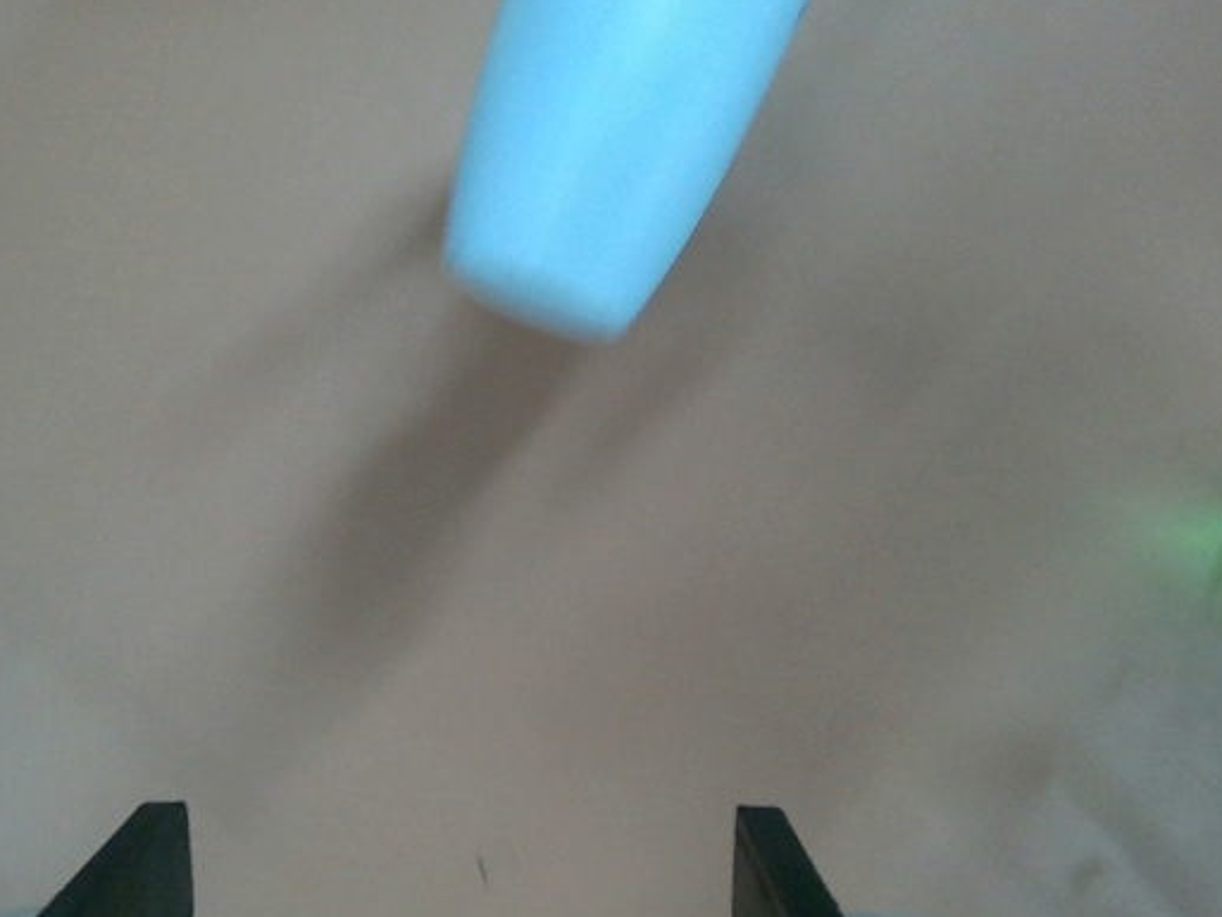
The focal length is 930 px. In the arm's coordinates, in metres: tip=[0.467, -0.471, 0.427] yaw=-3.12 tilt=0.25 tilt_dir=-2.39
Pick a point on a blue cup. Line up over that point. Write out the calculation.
Blue cup: at (637, 39)
Going straight down, the gripper lands at: (380, 664)
Gap right in the image ≈ 0.064 m
Gap up in the image ≈ 0.208 m
Image right, in the arm's axes = (cos(yaw), sin(yaw)) = (cos(-3.12), sin(-3.12)) = (-1.000, -0.022)
Image up, in the arm's axes = (-sin(yaw), cos(yaw)) = (0.022, -1.000)
Move = gap right × image right + gap up × image up = 0.064 × (-1.000, -0.022) + 0.208 × (0.022, -1.000) = (-0.059, -0.209) m
Target = tip + move = (0.467, -0.471) + (-0.059, -0.209) = (0.408, -0.680) m
Length of the move = √((-0.059)² + (-0.209)²) = 0.217 m
Lined up before moving (within 0.02 m)? 0.217 ≥ 0.02, so no
